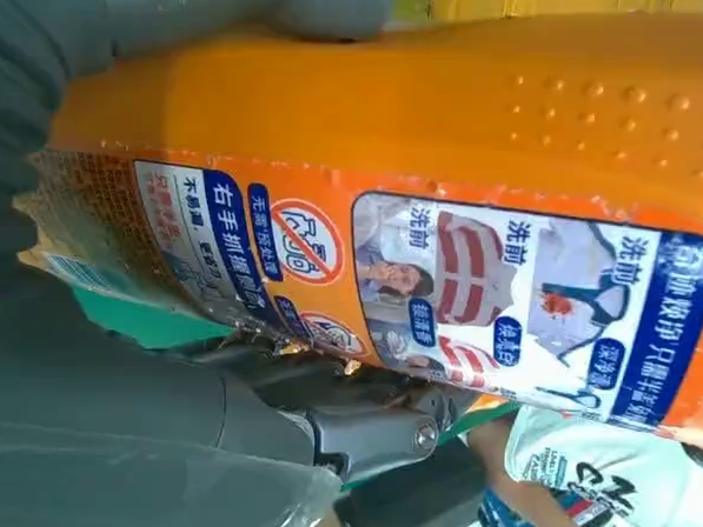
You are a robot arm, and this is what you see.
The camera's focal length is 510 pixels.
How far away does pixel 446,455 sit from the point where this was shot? 31.1 inches.
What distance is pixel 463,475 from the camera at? 30.3 inches.
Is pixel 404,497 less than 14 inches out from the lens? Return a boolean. False
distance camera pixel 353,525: 29.8 inches.
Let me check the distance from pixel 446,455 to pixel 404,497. 3.6 inches.
